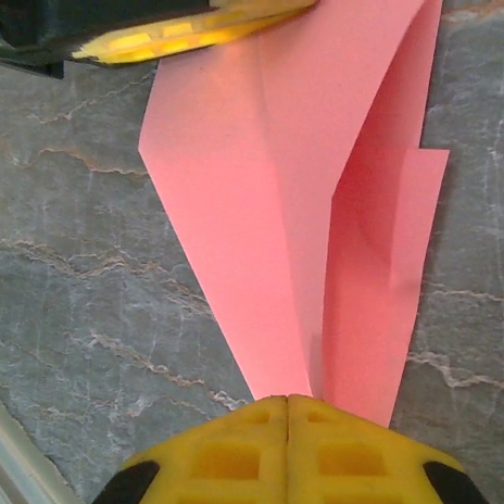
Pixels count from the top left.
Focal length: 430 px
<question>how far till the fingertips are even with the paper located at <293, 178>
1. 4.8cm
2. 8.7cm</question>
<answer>1</answer>
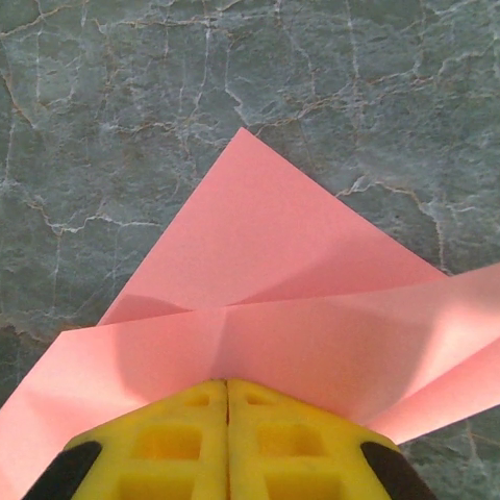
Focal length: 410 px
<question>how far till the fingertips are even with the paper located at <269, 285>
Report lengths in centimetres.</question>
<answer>1.0cm</answer>
